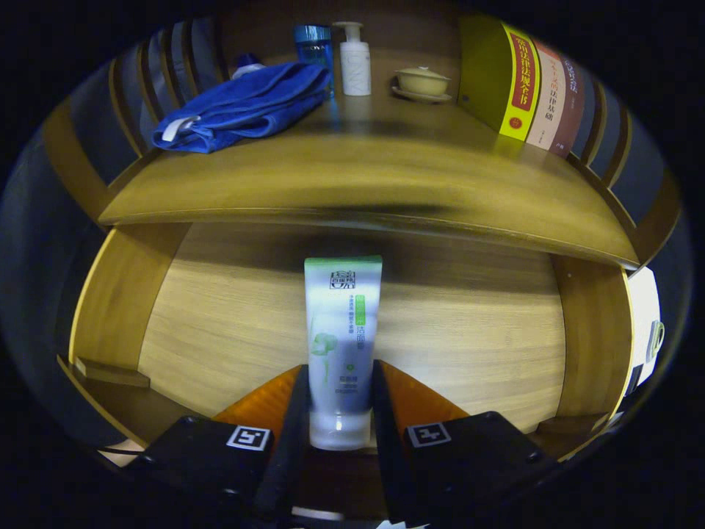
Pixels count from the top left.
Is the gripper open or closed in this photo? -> It is closed around a tube.
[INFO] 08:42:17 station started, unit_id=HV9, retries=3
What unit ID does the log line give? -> HV9
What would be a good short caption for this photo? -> Gripper holding a white and green tube by a wooden shelf
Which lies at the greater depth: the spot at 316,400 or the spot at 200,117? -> The spot at 200,117.
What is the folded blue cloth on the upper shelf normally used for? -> It is normally used for drying or wiping things.
